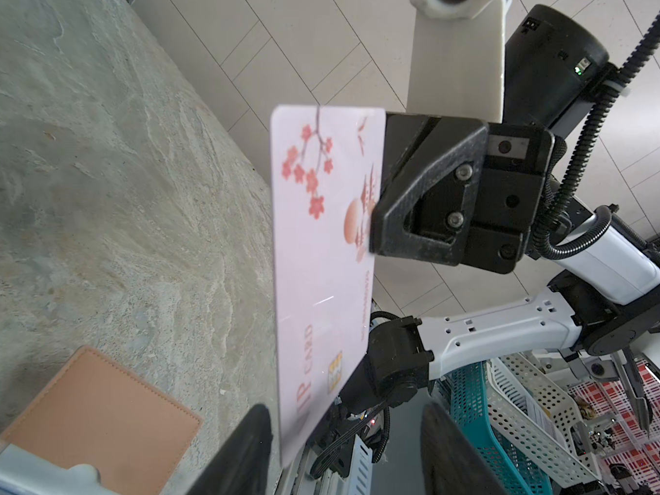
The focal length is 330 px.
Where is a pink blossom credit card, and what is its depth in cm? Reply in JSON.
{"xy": [327, 142], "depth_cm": 7.6}
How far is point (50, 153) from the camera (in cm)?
31.7
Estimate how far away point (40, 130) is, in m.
0.32
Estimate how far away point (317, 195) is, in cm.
7.7
